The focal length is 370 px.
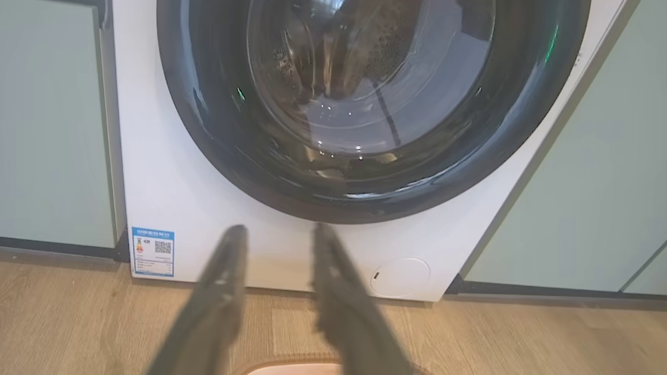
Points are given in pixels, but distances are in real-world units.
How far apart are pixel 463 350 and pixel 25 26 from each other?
2.781 ft

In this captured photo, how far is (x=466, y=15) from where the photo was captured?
0.46m

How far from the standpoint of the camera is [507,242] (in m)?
0.72

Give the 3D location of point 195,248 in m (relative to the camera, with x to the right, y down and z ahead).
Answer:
(-0.228, 0.101, 0.591)

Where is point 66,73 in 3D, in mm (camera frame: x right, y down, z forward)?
(-323, -140, 409)

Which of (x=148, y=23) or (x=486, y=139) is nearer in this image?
(x=148, y=23)

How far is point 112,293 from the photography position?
605 millimetres

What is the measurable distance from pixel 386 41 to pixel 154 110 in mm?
308

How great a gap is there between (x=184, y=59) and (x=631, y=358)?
1039 mm

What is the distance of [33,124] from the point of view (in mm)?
437

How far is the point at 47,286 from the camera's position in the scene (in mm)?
579

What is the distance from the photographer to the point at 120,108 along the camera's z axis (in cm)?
43.9

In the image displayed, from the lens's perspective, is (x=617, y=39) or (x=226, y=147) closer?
(x=226, y=147)

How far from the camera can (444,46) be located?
0.49 metres

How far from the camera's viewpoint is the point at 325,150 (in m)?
0.52

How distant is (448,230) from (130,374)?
1.806 feet

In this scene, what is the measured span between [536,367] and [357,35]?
69.8 centimetres

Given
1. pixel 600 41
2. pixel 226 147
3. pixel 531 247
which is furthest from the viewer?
pixel 531 247

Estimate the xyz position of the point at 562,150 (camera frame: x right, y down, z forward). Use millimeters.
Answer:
(356, -57, 615)

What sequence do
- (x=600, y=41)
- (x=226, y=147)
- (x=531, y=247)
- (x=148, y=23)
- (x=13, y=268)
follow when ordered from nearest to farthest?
(x=148, y=23) → (x=226, y=147) → (x=600, y=41) → (x=13, y=268) → (x=531, y=247)

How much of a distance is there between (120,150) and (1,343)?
0.35m

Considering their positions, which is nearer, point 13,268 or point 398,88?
point 398,88

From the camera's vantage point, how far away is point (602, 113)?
1.927ft
